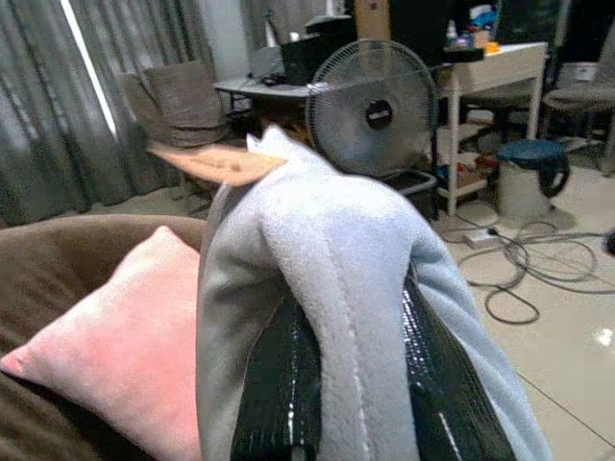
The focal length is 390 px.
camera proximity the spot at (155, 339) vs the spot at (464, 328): The spot at (464, 328).
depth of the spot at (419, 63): 51 inches.
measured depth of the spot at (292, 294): 3 inches.
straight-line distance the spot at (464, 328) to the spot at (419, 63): 53 inches.
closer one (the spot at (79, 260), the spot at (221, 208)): The spot at (221, 208).
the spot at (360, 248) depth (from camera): 3 inches.
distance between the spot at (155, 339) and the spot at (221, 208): 17 inches.
